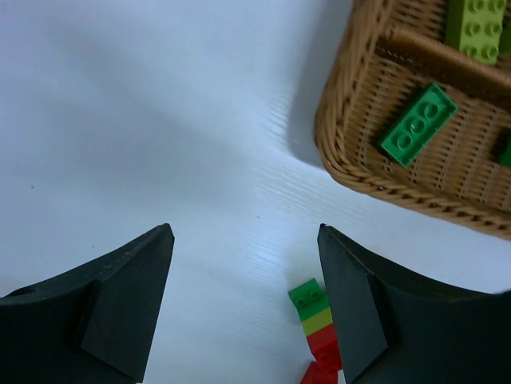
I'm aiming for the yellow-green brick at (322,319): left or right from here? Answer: Right.
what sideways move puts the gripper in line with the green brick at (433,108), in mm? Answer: 153 mm right.
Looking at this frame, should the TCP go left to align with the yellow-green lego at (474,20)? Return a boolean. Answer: False
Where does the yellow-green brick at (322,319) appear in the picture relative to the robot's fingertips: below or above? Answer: Below.
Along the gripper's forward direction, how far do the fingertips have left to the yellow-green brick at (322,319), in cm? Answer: Roughly 1.2 cm.
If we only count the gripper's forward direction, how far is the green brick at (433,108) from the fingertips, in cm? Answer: Roughly 13.6 cm.
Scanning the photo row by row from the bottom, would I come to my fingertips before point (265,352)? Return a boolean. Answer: False.
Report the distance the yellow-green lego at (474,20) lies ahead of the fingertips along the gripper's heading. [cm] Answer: Roughly 16.4 cm.
